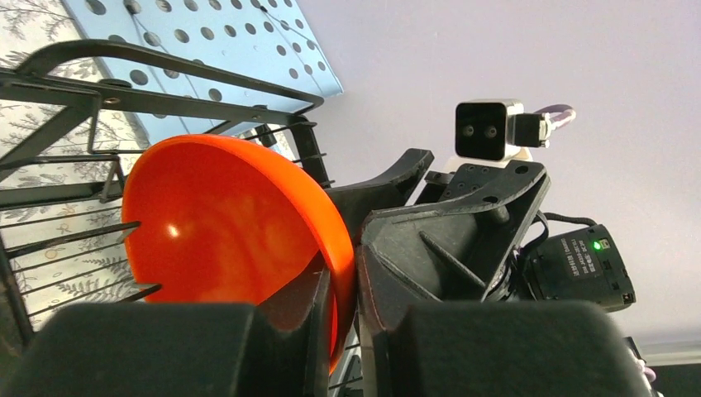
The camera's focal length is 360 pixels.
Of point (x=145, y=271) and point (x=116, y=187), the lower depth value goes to point (x=145, y=271).
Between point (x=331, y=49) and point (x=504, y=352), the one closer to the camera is point (x=504, y=352).
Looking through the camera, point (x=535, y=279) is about 25.0 cm away.
